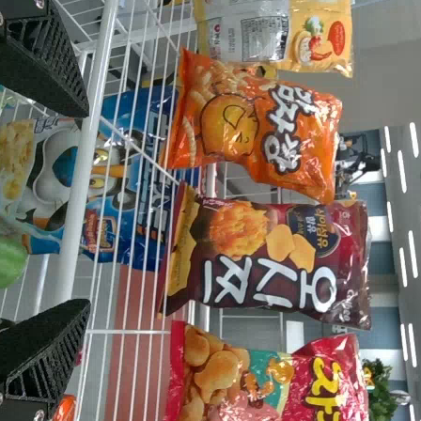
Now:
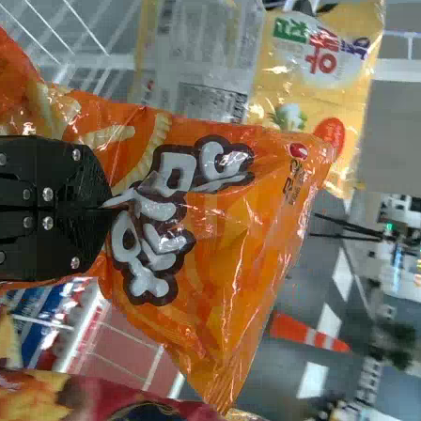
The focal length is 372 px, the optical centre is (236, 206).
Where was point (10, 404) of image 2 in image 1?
[233, 212]
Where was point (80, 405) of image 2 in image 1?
[269, 207]
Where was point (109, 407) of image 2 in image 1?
[283, 207]
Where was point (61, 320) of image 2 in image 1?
hidden
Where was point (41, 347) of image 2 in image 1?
hidden
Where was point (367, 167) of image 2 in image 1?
hidden
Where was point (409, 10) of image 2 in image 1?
out of view
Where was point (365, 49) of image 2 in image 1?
out of view
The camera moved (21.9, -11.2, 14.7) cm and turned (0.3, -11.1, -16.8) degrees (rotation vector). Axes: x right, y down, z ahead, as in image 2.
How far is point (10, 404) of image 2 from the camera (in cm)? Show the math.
Match in image 1: (233, 212)
Lens distortion: small
Corrected for the turn = (233, 212) rotated by (-0.3, 11.1, 16.8) degrees = (303, 224)
Parallax in x = 303 - 10 = 293 px
Pixels from centre = 303 - 236 = 67 px
Depth = (focal length * move right - pixels from centre * move ahead) / parallax = (372 * 21.9 - 67 * 14.7) / 293 = (8146.8 - 984.9) / 293 = 7161.9 / 293 = 24.4 cm
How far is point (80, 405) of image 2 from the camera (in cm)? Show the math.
Match in image 1: (269, 207)
Lens distortion: small
Corrected for the turn = (269, 207) rotated by (-0.3, 11.1, 16.8) degrees = (341, 230)
Parallax in x = 341 - 80 = 261 px
Pixels from centre = 341 - 236 = 105 px
Depth = (focal length * move right - pixels from centre * move ahead) / parallax = (372 * 21.9 - 105 * 14.7) / 261 = (8146.8 - 1543.5) / 261 = 6603.3 / 261 = 25.3 cm
